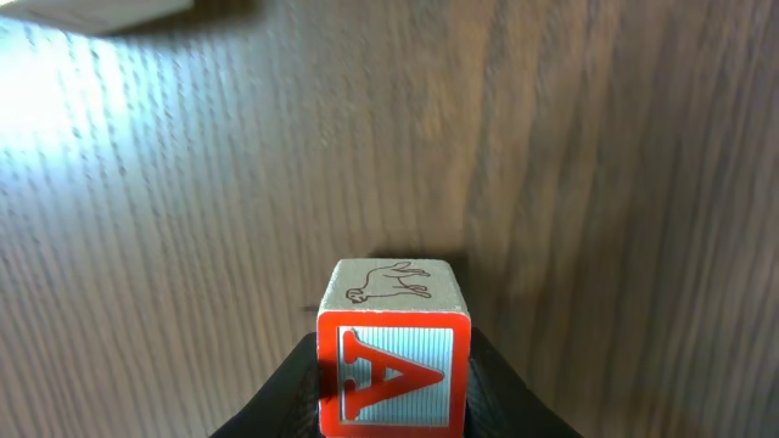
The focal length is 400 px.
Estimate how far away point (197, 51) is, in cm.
9.9
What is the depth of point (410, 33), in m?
0.102
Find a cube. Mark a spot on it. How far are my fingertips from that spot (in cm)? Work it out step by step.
Where the fingertips would meet: at (385, 362), depth ~ 9.5 cm
Cube: at (393, 320), depth ~ 7.4 cm
Forward = object depth - fingertip depth = 7.4 - 9.5 = -2.1 cm
Right of the fingertips ~ 0.2 cm
Down from the fingertips ~ -1.6 cm
Distance = sqrt(forward**2 + right**2 + down**2) = sqrt((-2.1)**2 + 0.2**2 + (-1.6)**2) = 2.6 cm
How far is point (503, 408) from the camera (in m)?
0.062
